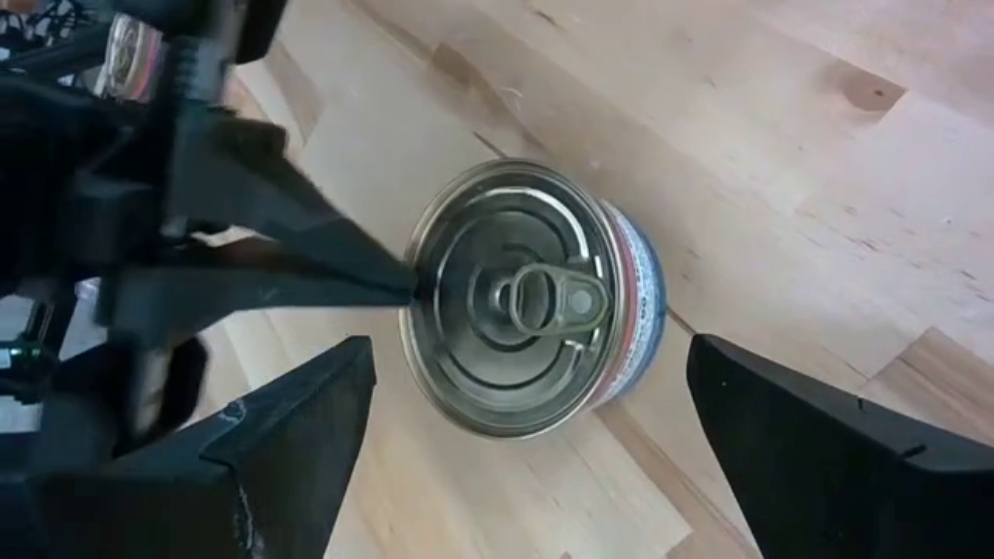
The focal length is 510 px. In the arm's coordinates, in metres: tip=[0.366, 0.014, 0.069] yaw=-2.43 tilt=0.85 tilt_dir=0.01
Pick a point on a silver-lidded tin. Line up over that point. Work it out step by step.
Silver-lidded tin: at (533, 320)
Going straight down, the gripper lands at: (619, 359)
Gap right in the image ≈ -0.021 m
Gap up in the image ≈ 0.010 m
Image right, in the arm's axes = (cos(yaw), sin(yaw)) = (cos(-2.43), sin(-2.43)) = (-0.757, -0.653)
Image up, in the arm's axes = (-sin(yaw), cos(yaw)) = (0.653, -0.757)
Move = gap right × image right + gap up × image up = -0.021 × (-0.757, -0.653) + 0.010 × (0.653, -0.757) = (0.022, 0.006) m
Goal = tip + move = (0.366, 0.014) + (0.022, 0.006) = (0.388, 0.020) m
Length of the move = √(0.022² + 0.006²) = 0.023 m
Lined up to begin with (within 0.02 m)? 0.023 ≥ 0.02, so no
